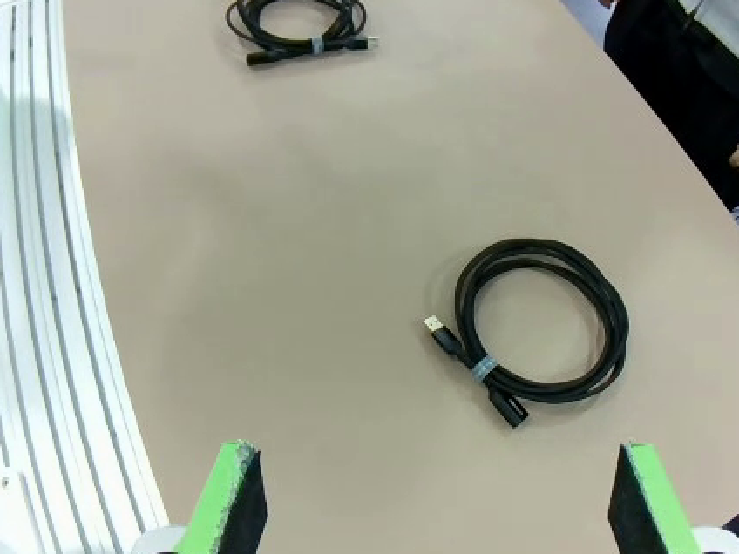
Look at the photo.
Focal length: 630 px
The distance between the lens and the surface at x=126, y=176 is 21.2 inches.
Of the surface at x=300, y=138 and the surface at x=623, y=314, the more remote from the camera is the surface at x=300, y=138.
The estimated depth of the surface at x=342, y=331 from the camera is 19.1 inches.
